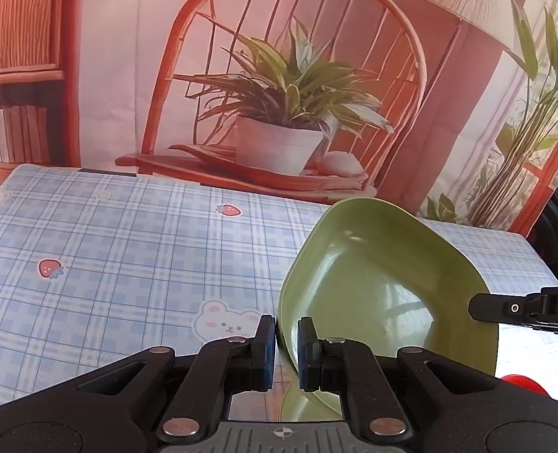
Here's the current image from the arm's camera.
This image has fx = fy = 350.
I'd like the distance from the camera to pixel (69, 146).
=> about 19.2 inches
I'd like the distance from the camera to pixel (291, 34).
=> about 17.2 inches
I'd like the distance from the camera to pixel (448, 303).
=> about 8.5 inches
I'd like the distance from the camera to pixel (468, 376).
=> about 2.8 inches
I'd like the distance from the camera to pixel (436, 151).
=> about 23.8 inches
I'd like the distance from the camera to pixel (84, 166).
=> about 20.3 inches
